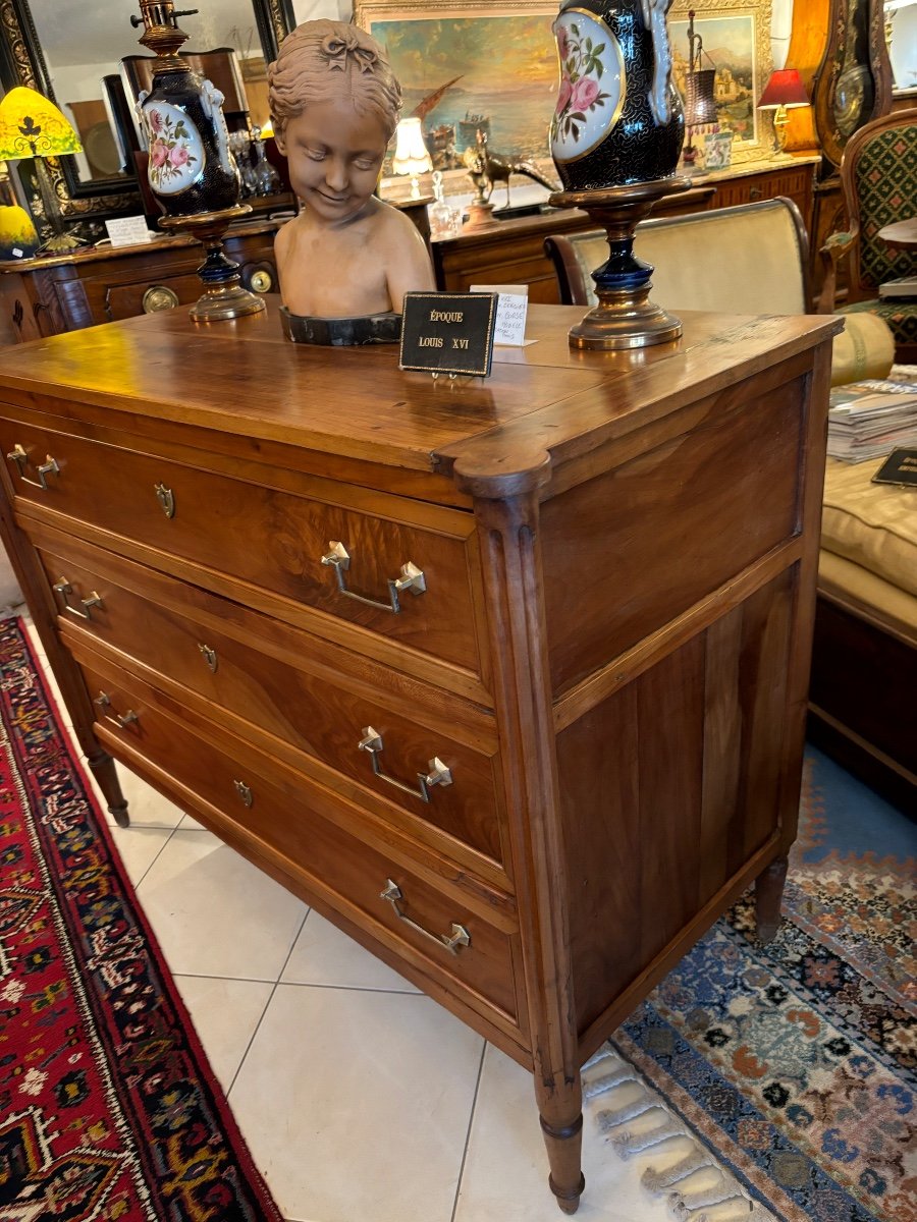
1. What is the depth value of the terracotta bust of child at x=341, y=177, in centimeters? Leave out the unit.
175.9
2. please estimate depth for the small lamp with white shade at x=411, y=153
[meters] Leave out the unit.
3.907
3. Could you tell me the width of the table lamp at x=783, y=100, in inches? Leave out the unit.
7.6
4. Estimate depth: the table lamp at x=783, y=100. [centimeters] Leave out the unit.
477.9
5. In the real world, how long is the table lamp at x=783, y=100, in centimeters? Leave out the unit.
35.4
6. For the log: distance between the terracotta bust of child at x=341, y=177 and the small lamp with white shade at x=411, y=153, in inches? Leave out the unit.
91.2
